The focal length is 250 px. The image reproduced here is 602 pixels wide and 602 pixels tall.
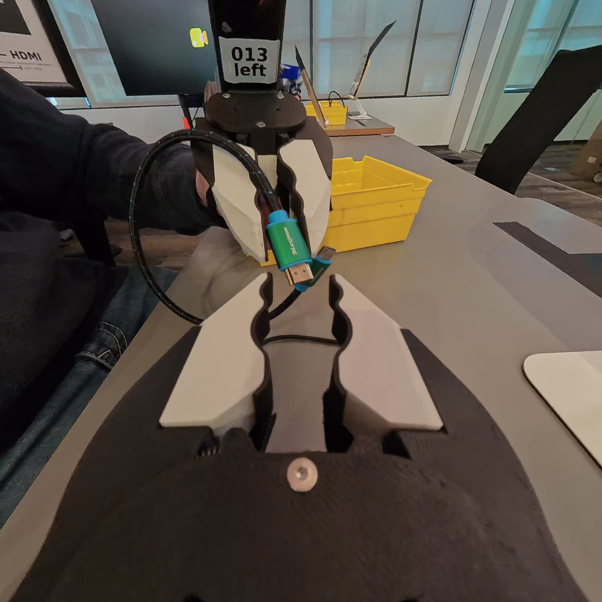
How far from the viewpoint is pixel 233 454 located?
0.052 m

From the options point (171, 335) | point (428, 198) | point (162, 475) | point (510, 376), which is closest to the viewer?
point (162, 475)

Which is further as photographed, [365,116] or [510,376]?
[365,116]

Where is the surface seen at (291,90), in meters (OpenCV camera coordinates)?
(-0.073, -1.557, 1.865)

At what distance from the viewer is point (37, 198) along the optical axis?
1.024 feet

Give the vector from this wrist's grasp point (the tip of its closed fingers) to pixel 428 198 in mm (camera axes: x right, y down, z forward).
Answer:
(318, -243, 480)

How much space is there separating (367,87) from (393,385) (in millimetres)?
5433

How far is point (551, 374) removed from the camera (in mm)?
235

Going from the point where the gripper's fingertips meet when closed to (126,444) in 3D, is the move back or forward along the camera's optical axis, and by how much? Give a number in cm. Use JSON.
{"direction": "back", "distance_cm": 9.5}

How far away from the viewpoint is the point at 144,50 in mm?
2689

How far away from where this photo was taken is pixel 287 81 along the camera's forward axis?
1.841 meters

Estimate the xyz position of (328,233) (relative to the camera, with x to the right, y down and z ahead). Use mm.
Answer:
(43, -105, 394)

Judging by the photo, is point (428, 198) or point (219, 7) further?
point (428, 198)

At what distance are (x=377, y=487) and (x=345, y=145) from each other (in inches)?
60.16

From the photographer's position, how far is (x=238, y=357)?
3.18 inches

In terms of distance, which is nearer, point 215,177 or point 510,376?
point 215,177

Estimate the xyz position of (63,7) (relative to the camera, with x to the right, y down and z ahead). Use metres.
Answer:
(-2.984, -3.686, 3.174)

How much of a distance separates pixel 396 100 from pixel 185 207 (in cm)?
530.8

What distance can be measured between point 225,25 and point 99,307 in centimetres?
31.0

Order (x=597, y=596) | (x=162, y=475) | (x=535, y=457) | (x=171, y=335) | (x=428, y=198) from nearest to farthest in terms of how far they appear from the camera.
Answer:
1. (x=162, y=475)
2. (x=597, y=596)
3. (x=535, y=457)
4. (x=171, y=335)
5. (x=428, y=198)

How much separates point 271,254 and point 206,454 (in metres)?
0.343

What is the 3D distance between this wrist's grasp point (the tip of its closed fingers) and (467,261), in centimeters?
36.2

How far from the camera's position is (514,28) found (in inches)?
134.94

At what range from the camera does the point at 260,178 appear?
147 mm

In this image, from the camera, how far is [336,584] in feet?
0.123

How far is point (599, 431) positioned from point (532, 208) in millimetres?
550

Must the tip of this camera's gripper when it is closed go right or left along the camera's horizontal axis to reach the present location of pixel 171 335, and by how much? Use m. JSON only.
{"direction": "left", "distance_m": 0.151}
